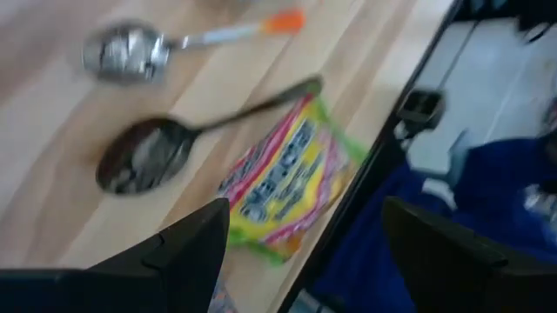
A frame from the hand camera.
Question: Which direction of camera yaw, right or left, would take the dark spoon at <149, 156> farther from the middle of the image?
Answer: right

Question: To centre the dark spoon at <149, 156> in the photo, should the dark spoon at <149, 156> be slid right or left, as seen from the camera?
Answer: right

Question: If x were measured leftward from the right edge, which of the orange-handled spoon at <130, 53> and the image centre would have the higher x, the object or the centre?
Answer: the object

